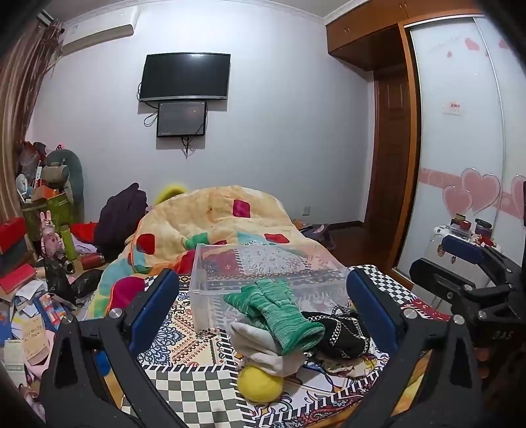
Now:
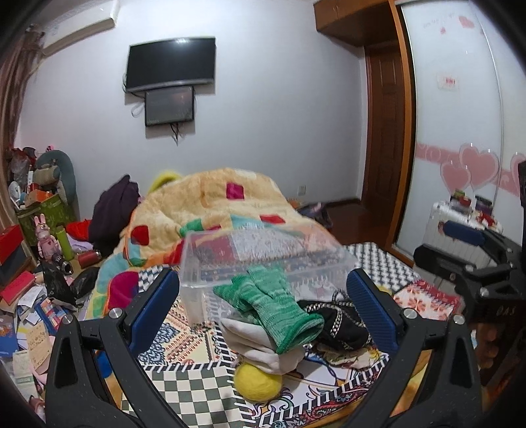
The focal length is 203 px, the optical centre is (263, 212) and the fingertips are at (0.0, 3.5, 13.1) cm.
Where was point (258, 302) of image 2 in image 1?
[266, 309]
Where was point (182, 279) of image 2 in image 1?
[191, 287]
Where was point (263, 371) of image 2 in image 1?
[267, 372]
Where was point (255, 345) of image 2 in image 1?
[261, 348]
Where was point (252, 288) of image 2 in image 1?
[261, 297]
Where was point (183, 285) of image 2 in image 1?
[192, 293]
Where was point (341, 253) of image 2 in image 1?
[341, 272]
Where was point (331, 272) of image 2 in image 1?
[332, 290]
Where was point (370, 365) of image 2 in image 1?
[365, 374]
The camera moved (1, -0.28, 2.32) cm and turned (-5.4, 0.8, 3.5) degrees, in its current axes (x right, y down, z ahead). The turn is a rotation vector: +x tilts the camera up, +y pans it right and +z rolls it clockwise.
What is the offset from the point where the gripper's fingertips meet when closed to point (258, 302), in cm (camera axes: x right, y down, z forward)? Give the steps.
Same point in image 1: (266, 309)
Lens distortion: too large to triangulate
Depth ≈ 16.5 cm
Right of the camera ≈ -0.5 cm
Down from the camera ≈ 7.9 cm
Offset = (right, down, depth) − fingertips = (-0.5, 7.9, 16.5) − (0.0, 3.5, 13.1) = (-0.5, 4.4, 3.4) cm
Would closing now pinch that exact spot? no
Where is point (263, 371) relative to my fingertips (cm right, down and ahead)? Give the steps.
Same point in image 1: (267, 372)
Lens distortion: significant, but it mostly cancels in the depth
With the camera's turn undone = (267, 372) rotated by (5.4, -0.8, -3.5) degrees = (273, 343)
Parallax in y = 343 − 371 = -28 px
Pixels from centre = 343 − 212 = 131 px
Depth = (focal length × move down − pixels from centre × move ahead) ÷ parallax = (203 × (-0.28) − 131 × 2.32) ÷ (-28) = (-56.84 − 303.92) ÷ (-28) = -360.76 ÷ (-28) = 12.9 cm
Right of the camera ≈ 0.0 cm
Down from the camera ≈ 13.0 cm
Offset = (right, down, depth) − fingertips = (0.0, 13.0, 12.9) − (0.0, 3.5, 13.1) = (0.0, 9.5, -0.2) cm
Would closing now pinch that exact spot? no
